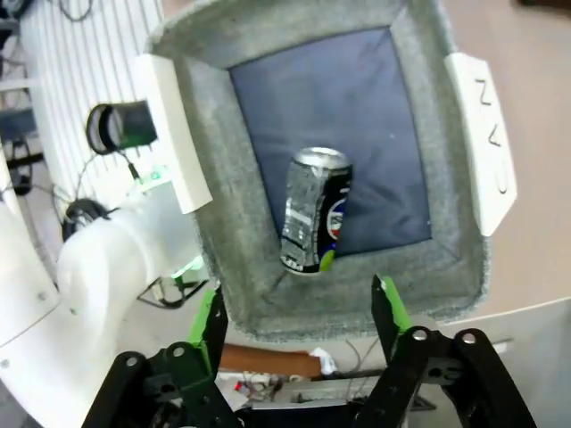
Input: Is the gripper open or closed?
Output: Open
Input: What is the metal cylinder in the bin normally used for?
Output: Holding a drink
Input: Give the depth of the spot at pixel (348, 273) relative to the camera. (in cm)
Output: 32.1 centimetres.
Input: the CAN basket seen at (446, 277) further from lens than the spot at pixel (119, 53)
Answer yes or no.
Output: No.
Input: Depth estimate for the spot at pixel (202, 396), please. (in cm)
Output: 8.1 centimetres.
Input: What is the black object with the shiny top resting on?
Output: It is lying on the dark bottom of a grey fabric bin.
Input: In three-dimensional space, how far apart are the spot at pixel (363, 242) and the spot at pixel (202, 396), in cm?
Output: 26.8 centimetres.
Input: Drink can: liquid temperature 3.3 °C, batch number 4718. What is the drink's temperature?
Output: The drink's temperature is 3.3 °C.
